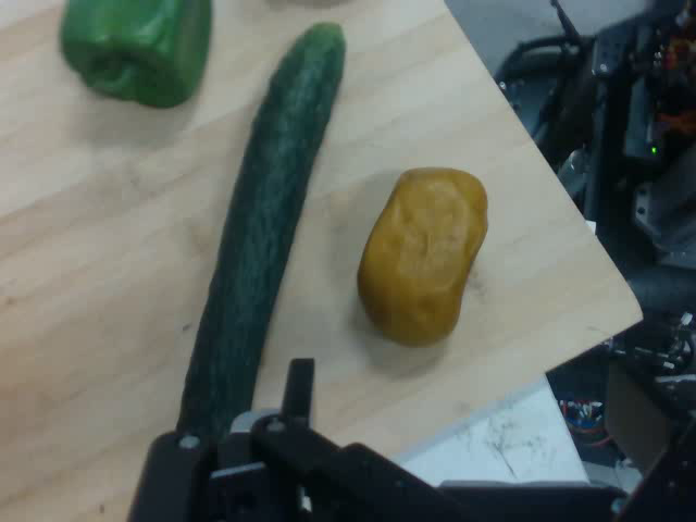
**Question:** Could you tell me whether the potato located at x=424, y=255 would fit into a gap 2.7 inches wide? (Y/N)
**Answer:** Y

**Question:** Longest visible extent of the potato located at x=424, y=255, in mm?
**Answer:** close to 90 millimetres

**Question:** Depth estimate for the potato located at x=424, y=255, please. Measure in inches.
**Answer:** 12.2 inches or so.

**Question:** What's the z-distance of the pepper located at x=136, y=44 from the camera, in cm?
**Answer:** It's 32.9 centimetres away.

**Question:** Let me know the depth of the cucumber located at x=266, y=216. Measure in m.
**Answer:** I'd say 0.324 metres.

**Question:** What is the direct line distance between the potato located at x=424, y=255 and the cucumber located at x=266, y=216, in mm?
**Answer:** Best guess: 80 millimetres.

